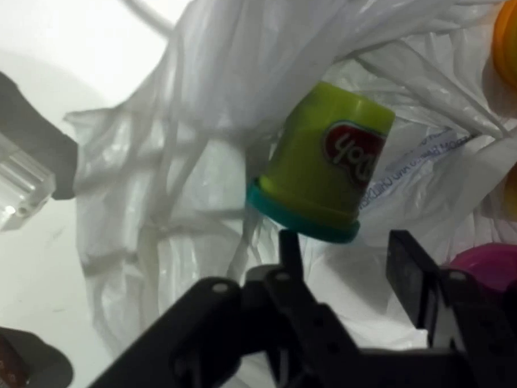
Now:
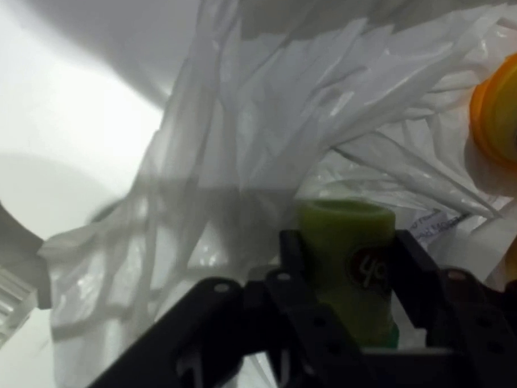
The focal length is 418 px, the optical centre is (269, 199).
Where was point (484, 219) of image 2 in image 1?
[493, 139]
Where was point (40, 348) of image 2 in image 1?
[56, 236]
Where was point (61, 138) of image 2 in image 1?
[80, 24]
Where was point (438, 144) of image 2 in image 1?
[458, 60]
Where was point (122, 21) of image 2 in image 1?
out of view
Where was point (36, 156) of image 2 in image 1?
[54, 42]
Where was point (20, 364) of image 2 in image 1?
[33, 252]
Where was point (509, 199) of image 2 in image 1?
out of view
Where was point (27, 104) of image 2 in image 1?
out of view
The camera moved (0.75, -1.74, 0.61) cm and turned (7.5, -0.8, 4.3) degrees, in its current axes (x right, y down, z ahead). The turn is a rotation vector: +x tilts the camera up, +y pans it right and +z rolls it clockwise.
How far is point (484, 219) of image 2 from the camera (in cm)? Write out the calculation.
In image 1: (493, 139)
Lens distortion: small
With the camera's turn undone = (493, 139) rotated by (-7.5, 0.8, -4.3) degrees = (495, 177)
Parallax in y = 177 - 219 = -42 px
Pixels from centre = 177 - 199 = -22 px
Depth = (focal length * move down - pixels from centre * move ahead) / parallax = (418 * (-1.74) - (-22) * 0.61) / (-42) = (-727.32 - (-13.42)) / (-42) = -713.9 / (-42) = 17.0 cm
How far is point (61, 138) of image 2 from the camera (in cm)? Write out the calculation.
In image 1: (80, 24)
Lens distortion: small
With the camera's turn undone = (80, 24) rotated by (-7.5, 0.8, -4.3) degrees = (85, 100)
Parallax in y = 100 - 138 = -38 px
Pixels from centre = 100 - 199 = -99 px
Depth = (focal length * move down - pixels from centre * move ahead) / parallax = (418 * (-1.74) - (-99) * 0.61) / (-38) = (-727.32 - (-60.39)) / (-38) = -666.93 / (-38) = 17.6 cm
